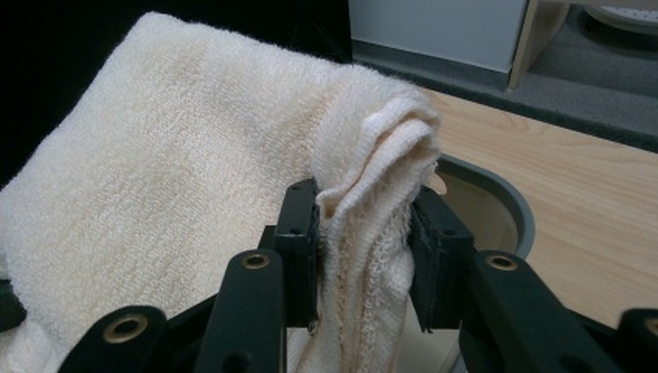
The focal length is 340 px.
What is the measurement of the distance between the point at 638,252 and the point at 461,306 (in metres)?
0.24

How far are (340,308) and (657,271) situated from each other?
25.0 centimetres

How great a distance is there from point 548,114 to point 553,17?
0.44m

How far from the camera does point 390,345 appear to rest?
0.284 ft

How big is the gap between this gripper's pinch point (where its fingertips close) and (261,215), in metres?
0.03

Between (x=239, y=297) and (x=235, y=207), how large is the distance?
6.0cm

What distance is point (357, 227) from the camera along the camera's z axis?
0.285 feet

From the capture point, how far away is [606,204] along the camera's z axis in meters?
0.26

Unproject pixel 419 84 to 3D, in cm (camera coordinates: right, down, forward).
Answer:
(38.6, -42.9, 140.6)

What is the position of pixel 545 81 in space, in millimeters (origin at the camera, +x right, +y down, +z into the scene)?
(798, -388, 1224)

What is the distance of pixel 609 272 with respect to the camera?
222 mm

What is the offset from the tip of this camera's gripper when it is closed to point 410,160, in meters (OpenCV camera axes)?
(0.013, -0.015, -0.025)

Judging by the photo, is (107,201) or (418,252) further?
(107,201)

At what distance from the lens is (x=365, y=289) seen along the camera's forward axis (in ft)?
0.28

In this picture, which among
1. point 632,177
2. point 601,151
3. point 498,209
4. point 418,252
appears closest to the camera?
point 418,252

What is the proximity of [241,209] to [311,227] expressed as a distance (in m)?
0.04

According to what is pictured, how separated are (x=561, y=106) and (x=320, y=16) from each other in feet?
2.89

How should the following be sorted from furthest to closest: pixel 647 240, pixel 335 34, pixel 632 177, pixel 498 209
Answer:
pixel 335 34 > pixel 632 177 > pixel 647 240 > pixel 498 209

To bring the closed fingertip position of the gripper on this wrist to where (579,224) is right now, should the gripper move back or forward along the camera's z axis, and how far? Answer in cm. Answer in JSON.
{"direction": "forward", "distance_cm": 13.6}

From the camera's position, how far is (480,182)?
0.19 meters

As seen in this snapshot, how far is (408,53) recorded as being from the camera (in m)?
1.42

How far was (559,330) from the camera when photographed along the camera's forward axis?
2.06 inches

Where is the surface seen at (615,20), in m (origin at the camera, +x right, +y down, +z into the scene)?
(1.081, -0.625, 1.260)

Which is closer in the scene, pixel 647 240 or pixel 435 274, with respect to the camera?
pixel 435 274

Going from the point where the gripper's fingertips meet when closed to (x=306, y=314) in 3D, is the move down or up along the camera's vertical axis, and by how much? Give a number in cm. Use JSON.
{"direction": "down", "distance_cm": 2.2}

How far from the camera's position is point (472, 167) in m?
0.19
